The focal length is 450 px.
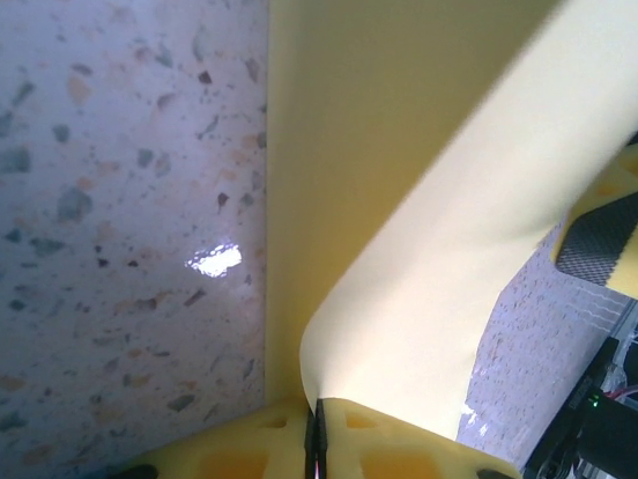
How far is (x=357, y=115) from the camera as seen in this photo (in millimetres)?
68

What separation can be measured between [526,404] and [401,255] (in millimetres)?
230

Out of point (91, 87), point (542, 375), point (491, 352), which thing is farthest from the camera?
point (542, 375)

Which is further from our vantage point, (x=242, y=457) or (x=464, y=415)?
(x=464, y=415)

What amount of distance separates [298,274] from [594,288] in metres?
0.30

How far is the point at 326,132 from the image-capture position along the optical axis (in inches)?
2.59

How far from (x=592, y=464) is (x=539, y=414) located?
0.15m

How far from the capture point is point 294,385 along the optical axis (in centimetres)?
8.5

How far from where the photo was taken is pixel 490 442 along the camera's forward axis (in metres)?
0.24

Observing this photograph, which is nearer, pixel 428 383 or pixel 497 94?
pixel 497 94

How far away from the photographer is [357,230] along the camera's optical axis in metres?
0.08

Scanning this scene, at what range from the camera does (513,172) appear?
0.361 ft

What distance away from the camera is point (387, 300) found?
9.7cm

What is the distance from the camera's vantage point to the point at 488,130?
9.2 cm

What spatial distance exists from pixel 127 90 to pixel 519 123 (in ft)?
0.27

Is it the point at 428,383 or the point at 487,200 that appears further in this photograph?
the point at 428,383

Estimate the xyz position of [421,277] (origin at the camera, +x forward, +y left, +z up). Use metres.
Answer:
(0.104, -0.023, -0.009)

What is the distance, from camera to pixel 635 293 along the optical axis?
123 mm

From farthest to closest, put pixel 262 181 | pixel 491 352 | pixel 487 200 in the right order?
pixel 491 352 → pixel 487 200 → pixel 262 181

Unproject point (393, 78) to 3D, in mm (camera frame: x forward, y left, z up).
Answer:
(69, -11, 25)

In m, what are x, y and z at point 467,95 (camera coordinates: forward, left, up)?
(0.082, -0.027, 0.026)

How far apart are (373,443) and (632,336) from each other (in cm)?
69.2
